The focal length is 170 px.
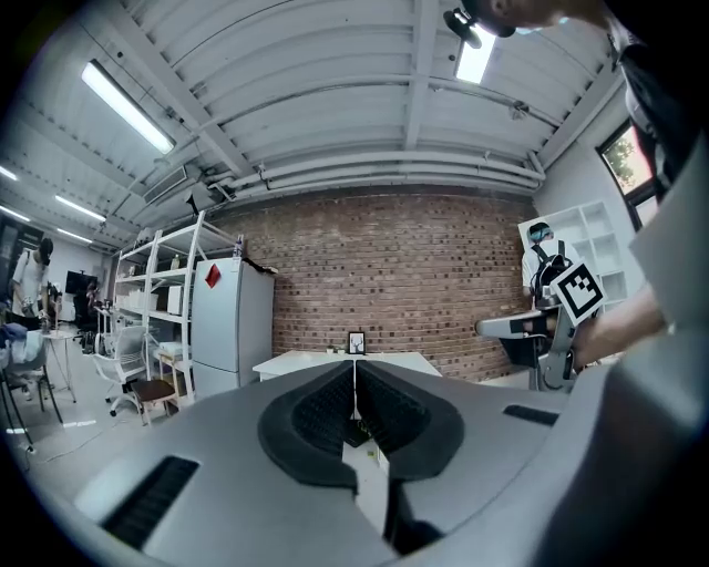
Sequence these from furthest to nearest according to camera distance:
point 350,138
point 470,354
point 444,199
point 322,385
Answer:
1. point 444,199
2. point 350,138
3. point 470,354
4. point 322,385

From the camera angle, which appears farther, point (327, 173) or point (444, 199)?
point (444, 199)

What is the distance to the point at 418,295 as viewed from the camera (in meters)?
1.53

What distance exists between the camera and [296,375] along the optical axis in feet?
0.28

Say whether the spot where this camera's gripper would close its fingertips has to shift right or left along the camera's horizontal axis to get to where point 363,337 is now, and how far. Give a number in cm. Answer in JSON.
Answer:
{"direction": "right", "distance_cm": 9.3}

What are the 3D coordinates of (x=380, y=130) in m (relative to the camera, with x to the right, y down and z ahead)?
(0.292, -1.600, 1.401)

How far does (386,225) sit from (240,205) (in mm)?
1971

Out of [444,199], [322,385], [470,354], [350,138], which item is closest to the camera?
[322,385]

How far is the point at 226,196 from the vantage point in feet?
5.51

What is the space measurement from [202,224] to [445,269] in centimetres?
239.6

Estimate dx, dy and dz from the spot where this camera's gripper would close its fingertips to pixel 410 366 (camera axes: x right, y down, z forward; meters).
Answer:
(0.397, 0.545, 0.963)

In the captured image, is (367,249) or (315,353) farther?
(367,249)

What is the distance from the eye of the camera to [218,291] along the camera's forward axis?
1066 millimetres

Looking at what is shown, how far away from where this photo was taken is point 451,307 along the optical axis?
58.22 inches

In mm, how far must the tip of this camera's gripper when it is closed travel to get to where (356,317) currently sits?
1471

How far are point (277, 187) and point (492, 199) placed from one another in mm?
2614

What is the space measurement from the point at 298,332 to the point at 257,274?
2.246 ft

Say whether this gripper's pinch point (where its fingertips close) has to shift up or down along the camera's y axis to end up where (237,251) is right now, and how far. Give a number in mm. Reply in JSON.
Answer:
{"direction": "up", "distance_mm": 292}

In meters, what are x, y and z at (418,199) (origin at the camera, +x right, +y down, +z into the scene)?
(0.735, -0.919, 1.710)

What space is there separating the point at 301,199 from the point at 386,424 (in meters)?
2.16

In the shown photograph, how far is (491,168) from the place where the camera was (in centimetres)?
139.7

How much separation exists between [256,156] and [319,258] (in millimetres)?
1533

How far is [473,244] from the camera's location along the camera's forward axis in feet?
5.13

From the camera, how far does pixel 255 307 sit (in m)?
1.29

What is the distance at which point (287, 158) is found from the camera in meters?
1.71

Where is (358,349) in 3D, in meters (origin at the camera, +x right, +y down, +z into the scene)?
(0.049, 0.618, 1.450)
